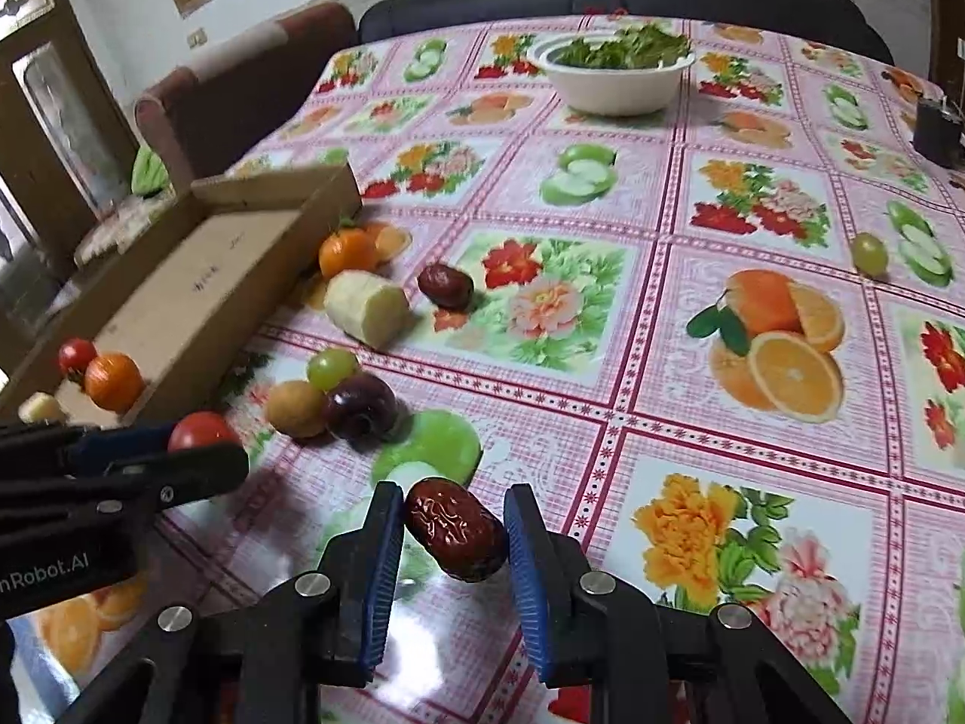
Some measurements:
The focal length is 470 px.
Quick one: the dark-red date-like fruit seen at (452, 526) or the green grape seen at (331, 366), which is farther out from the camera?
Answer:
The green grape
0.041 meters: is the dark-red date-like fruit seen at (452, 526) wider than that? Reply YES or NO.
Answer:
NO
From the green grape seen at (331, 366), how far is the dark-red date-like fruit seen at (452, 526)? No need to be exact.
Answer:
About 4 inches
